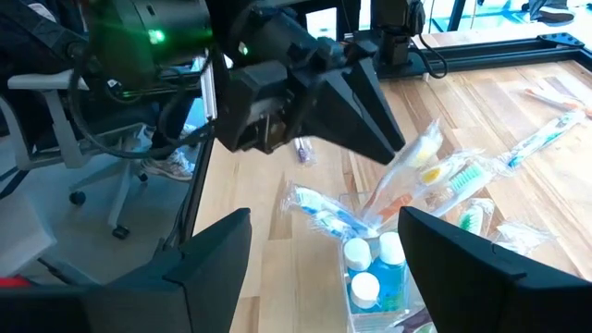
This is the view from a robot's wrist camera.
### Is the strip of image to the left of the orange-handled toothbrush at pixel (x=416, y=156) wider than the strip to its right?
yes

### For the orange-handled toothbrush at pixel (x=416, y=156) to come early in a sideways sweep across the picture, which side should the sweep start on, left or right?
right

